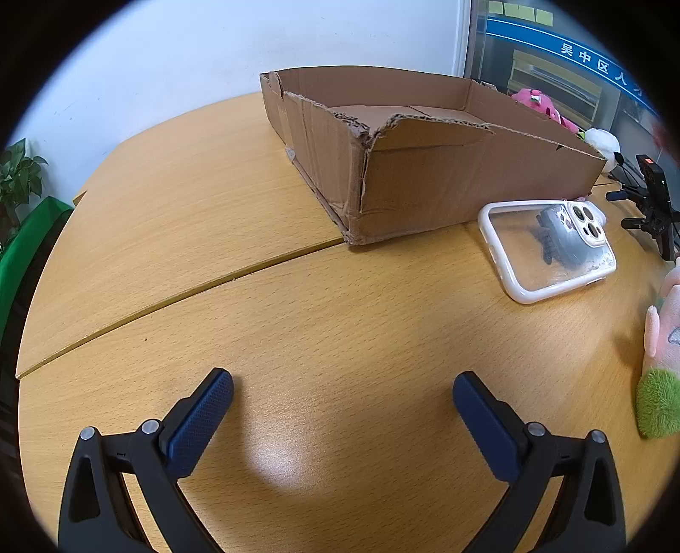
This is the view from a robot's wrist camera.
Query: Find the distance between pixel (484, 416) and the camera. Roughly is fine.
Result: around 75 millimeters
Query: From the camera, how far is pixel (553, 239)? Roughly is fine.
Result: around 169 millimeters
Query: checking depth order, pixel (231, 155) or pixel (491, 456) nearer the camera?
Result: pixel (491, 456)
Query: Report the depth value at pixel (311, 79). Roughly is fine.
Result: around 297 millimeters
